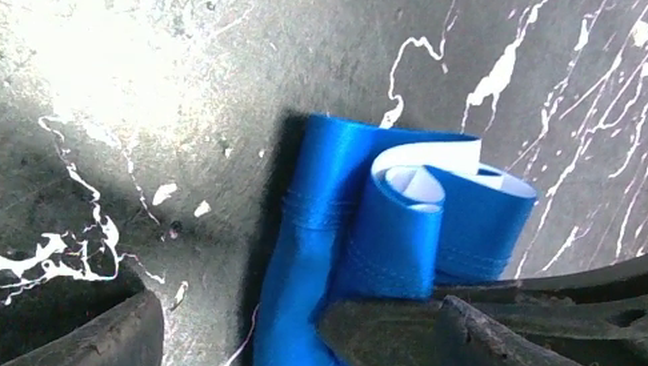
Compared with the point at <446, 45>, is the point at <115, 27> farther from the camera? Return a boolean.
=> False
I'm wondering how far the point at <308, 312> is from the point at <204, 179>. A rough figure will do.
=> 49 mm
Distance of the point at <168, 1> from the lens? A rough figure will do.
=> It's 136 mm away.
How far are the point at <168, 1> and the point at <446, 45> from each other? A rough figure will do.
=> About 95 mm.
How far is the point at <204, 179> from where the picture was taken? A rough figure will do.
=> Depth: 151 mm.
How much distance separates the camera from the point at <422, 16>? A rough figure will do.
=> 185 mm or so.
